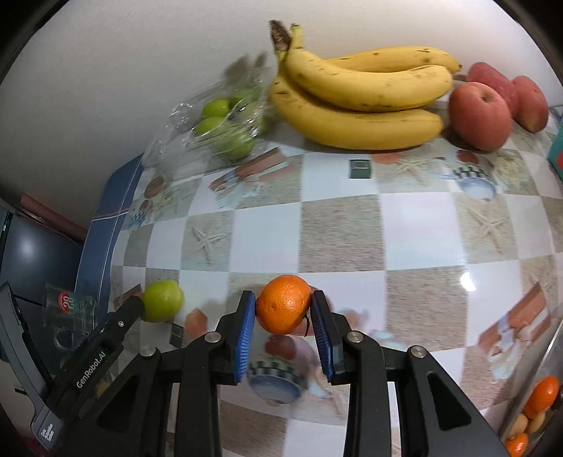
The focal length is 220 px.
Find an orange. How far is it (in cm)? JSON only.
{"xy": [282, 303], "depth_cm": 10.6}
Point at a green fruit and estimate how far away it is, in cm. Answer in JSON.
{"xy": [163, 297], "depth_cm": 17.6}
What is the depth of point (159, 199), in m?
0.28
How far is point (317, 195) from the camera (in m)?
0.18
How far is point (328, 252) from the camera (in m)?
0.16
